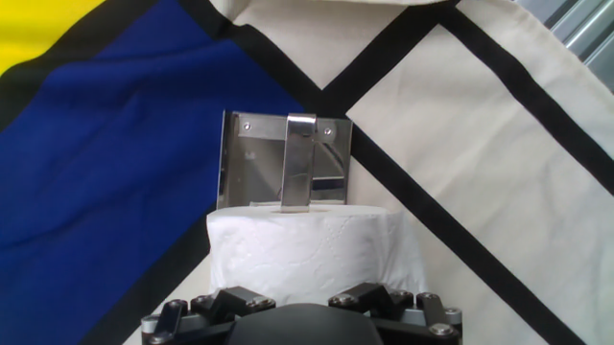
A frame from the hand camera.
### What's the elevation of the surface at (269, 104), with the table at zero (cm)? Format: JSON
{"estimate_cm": 0.0}

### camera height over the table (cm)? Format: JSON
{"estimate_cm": 34.6}

